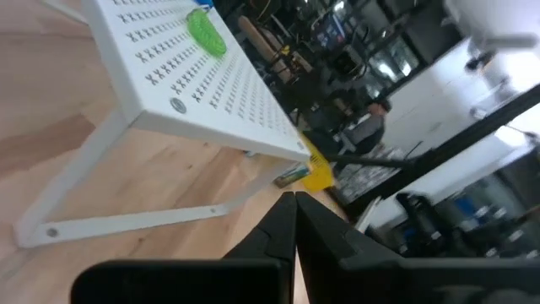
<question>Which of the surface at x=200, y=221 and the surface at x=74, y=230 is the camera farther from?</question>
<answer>The surface at x=200, y=221 is further.</answer>
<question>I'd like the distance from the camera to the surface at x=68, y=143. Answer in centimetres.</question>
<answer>Its depth is about 23.8 cm.</answer>
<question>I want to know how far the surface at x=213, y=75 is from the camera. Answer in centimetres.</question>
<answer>Approximately 21.4 cm.</answer>
